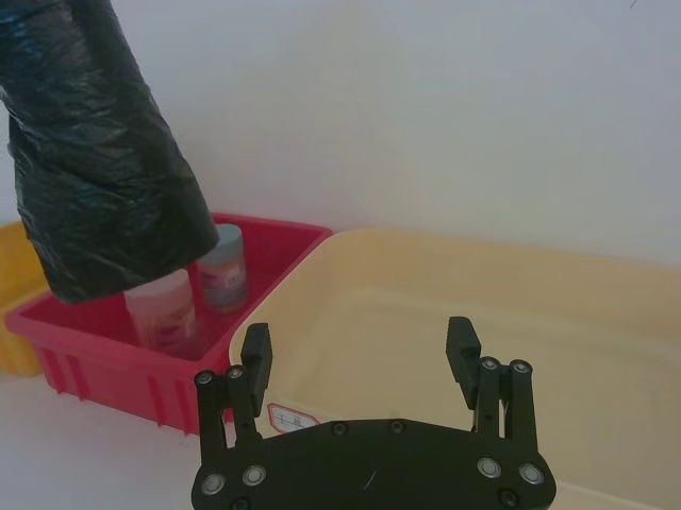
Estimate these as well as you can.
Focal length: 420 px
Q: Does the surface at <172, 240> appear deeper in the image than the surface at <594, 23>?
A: No
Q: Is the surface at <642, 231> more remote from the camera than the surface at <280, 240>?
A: No
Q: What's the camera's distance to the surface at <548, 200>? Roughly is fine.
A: 38 centimetres
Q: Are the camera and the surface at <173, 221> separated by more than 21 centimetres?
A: No
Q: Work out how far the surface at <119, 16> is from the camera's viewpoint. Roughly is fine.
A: 44 centimetres
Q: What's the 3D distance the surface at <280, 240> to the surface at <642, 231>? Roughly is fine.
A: 35 centimetres
